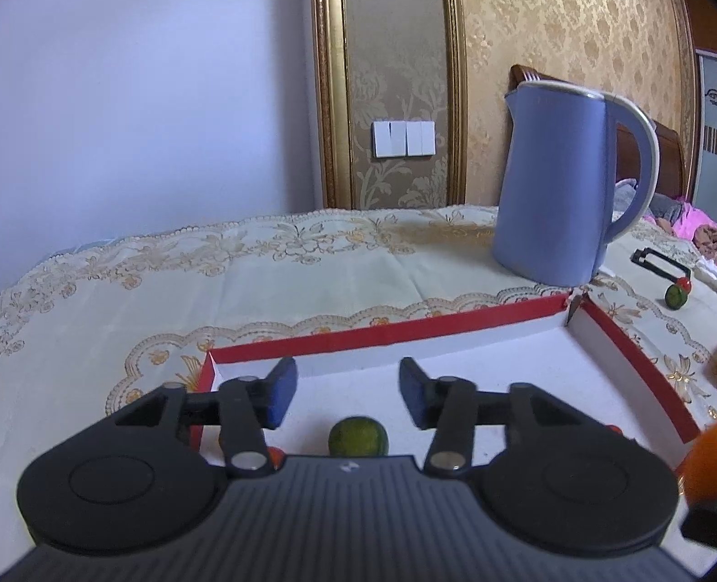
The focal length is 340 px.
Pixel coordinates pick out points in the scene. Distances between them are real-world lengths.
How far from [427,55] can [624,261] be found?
2.170 feet

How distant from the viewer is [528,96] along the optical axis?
0.959ft

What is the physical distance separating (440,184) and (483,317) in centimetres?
70.3

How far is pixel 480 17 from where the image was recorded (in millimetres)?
708

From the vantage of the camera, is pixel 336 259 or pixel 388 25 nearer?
pixel 336 259

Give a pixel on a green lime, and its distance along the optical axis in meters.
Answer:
(357,437), 0.162 meters

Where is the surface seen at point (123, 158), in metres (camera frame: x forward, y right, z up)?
(0.632, -0.571, 0.320)

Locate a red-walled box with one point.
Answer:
(386, 333)

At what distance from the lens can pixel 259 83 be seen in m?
0.678

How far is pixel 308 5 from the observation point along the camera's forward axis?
21.98 inches

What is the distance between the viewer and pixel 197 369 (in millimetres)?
248

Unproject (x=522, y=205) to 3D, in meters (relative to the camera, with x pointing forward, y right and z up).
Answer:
(0.345, 0.187, 0.096)

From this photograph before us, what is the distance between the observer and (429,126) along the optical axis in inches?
30.63

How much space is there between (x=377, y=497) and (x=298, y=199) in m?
0.864

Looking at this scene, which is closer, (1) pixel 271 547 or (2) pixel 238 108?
(1) pixel 271 547

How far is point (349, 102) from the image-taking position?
2.270 ft

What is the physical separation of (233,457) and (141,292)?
1.244 feet

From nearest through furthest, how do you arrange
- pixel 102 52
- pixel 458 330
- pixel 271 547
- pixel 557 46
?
1. pixel 271 547
2. pixel 458 330
3. pixel 102 52
4. pixel 557 46

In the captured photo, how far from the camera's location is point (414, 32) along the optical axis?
0.649m
